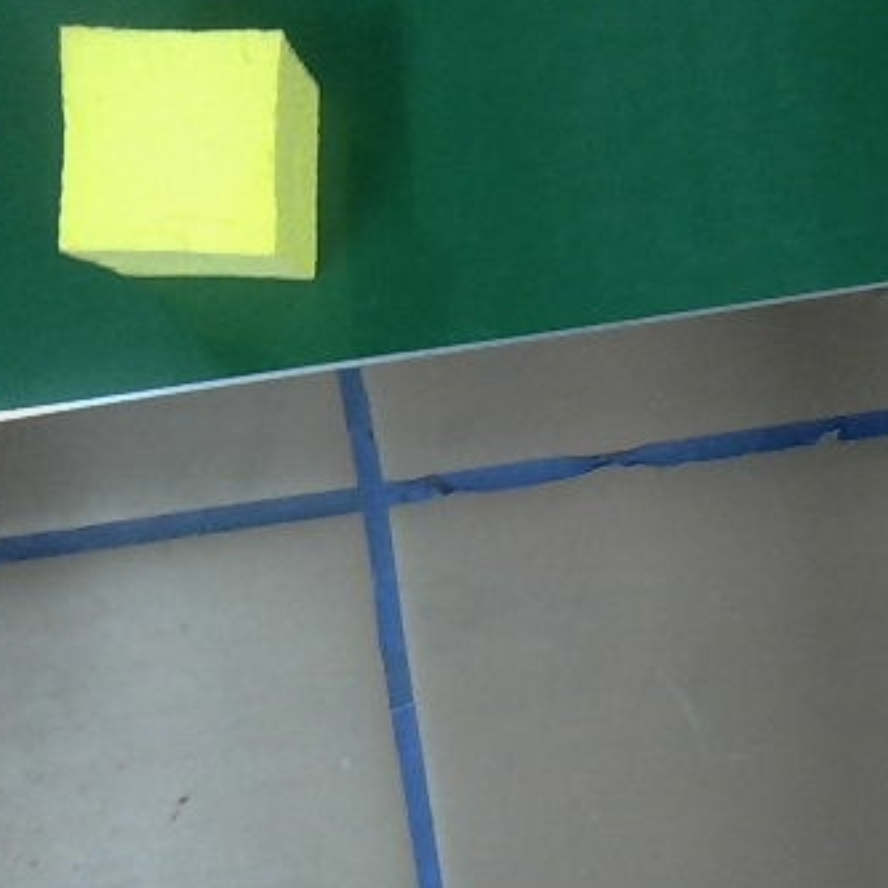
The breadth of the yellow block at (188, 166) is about 75 mm.
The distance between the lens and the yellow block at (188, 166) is 366 mm.
